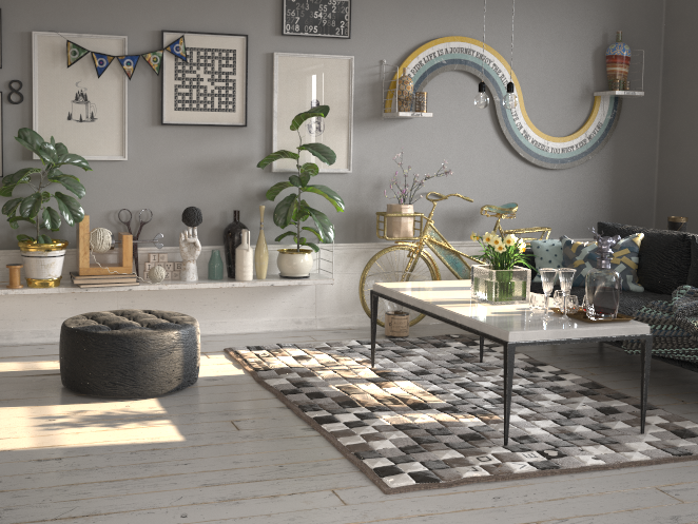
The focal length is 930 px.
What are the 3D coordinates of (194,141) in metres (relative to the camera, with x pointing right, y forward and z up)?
(-1.02, 6.08, 0.79)

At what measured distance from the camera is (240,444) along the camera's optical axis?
398cm

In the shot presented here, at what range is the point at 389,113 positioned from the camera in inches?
253

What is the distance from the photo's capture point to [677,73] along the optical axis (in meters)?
7.21

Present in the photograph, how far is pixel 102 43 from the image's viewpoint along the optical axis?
18.9 ft

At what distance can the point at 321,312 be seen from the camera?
6554mm

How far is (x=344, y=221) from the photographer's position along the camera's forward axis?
6.54 meters

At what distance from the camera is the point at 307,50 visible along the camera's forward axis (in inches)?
247

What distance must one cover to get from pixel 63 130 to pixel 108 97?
1.14ft

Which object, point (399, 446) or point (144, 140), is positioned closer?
point (399, 446)

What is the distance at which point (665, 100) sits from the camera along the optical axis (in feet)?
24.1

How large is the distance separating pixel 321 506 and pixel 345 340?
2.88 meters

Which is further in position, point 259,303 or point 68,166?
point 259,303

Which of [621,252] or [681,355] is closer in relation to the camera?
[681,355]

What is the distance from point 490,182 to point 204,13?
2433mm

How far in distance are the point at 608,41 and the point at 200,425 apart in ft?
15.2

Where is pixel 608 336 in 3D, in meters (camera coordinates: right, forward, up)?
(1.12, 4.14, -0.32)

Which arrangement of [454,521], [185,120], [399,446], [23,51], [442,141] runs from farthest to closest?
[442,141]
[185,120]
[23,51]
[399,446]
[454,521]

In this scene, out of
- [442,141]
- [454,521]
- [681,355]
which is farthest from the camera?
[442,141]

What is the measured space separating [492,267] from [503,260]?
2.8 inches

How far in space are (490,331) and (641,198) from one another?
3837 millimetres

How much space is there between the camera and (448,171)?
21.4 ft

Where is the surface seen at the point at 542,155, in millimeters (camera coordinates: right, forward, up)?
(1437, 7025, 796)
